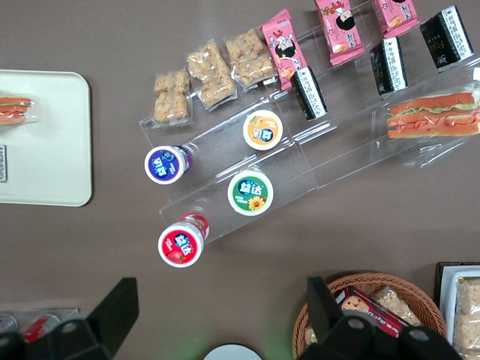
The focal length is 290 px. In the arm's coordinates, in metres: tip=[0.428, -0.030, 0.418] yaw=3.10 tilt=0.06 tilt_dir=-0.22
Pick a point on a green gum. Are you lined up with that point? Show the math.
Green gum: pixel (251, 192)
Spot straight below the gripper: (245, 205)
Gap right in the picture ≈ 0.007 m
Gap up in the picture ≈ 0.015 m
Picture right, in the arm's axes = (cos(yaw), sin(yaw)) = (cos(3.10), sin(3.10)) = (-0.999, 0.042)
Picture up, in the arm's axes = (-sin(yaw), cos(yaw)) = (-0.042, -0.999)
Move = gap right * picture right + gap up * picture up = 0.007 * (-0.999, 0.042) + 0.015 * (-0.042, -0.999) = (-0.008, -0.015) m
New position = tip + move = (0.428, -0.030) + (-0.008, -0.015) = (0.420, -0.045) m
Length of the move = sqrt((-0.008)^2 + (-0.015)^2) = 0.017 m
Lined up (within 0.02 m)? 0.017 < 0.02, so yes
